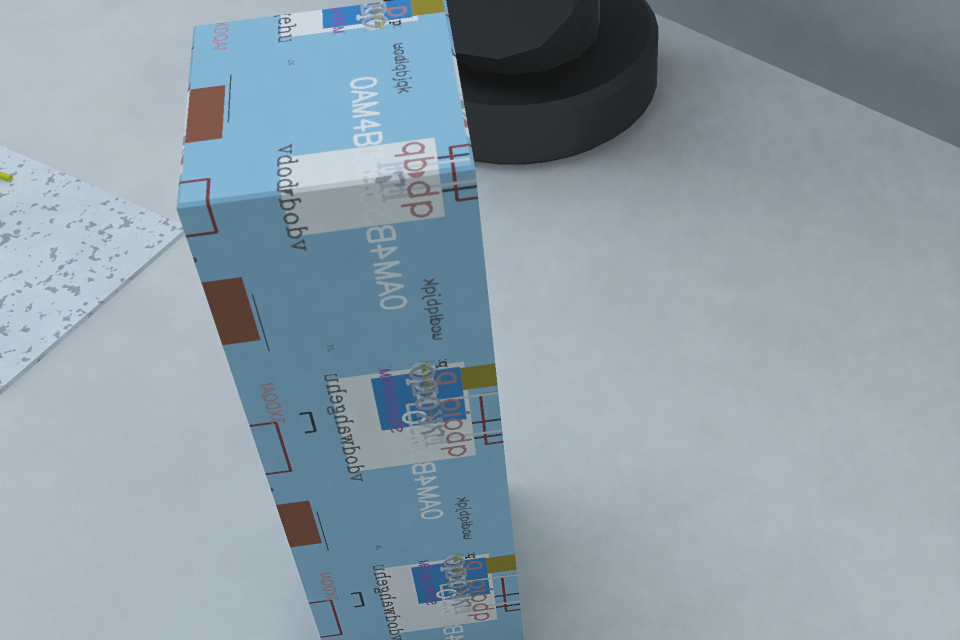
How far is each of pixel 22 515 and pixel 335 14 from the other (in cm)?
26.2

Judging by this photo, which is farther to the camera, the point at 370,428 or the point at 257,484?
the point at 257,484

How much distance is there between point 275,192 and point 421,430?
0.088 metres

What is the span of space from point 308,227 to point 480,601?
0.165m

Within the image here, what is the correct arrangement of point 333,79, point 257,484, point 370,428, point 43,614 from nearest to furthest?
1. point 333,79
2. point 370,428
3. point 43,614
4. point 257,484

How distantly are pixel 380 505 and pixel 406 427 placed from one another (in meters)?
0.034

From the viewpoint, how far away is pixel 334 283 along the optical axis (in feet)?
0.936

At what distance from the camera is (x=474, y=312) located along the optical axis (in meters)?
0.297

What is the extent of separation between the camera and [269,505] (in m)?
0.467

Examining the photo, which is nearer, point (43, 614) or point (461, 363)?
point (461, 363)

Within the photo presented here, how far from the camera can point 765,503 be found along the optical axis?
0.450 metres

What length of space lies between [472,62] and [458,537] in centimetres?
29.6

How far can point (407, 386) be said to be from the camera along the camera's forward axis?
313mm

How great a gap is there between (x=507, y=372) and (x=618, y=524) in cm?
8.6

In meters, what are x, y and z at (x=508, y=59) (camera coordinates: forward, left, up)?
(0.583, -0.014, 0.123)

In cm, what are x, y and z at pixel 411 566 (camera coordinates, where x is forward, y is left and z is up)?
(37.1, 2.1, -7.4)

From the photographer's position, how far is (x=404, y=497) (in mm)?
347

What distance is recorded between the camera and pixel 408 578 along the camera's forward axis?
1.233ft

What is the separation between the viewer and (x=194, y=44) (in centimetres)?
30.7

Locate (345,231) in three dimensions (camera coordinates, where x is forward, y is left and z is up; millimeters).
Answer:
(274, 30, 20)

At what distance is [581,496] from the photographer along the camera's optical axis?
45.9 centimetres

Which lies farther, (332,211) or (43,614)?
(43,614)

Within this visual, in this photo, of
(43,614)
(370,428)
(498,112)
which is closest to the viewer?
(370,428)
